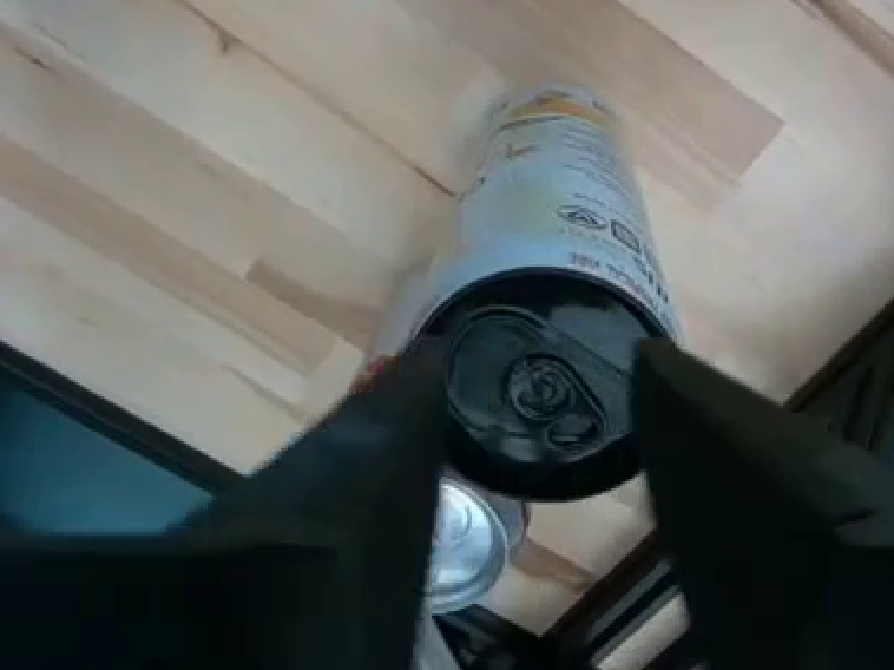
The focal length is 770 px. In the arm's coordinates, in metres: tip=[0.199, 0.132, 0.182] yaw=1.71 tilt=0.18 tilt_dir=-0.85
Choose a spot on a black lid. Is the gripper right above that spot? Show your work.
Black lid: pixel (543, 331)
Where the gripper would land: (573, 234)
Offset right in the picture ~ -0.004 m
Offset up in the picture ~ -0.016 m
Picture right, in the arm's axes = (cos(yaw), sin(yaw)) = (cos(1.71), sin(1.71)) = (-0.139, 0.990)
Picture up, in the arm's axes = (-sin(yaw), cos(yaw)) = (-0.990, -0.139)
Move = offset right * picture right + offset up * picture up = -0.004 * (-0.139, 0.990) + (-0.016) * (-0.990, -0.139) = (0.016, -0.002) m
Goal = tip + move = (0.199, 0.132) + (0.016, -0.002) = (0.215, 0.130) m
Distance to move = sqrt(0.016**2 + (-0.002)**2) = 0.016 m
Lined up (within 0.02 m)? 0.016 < 0.02, so yes
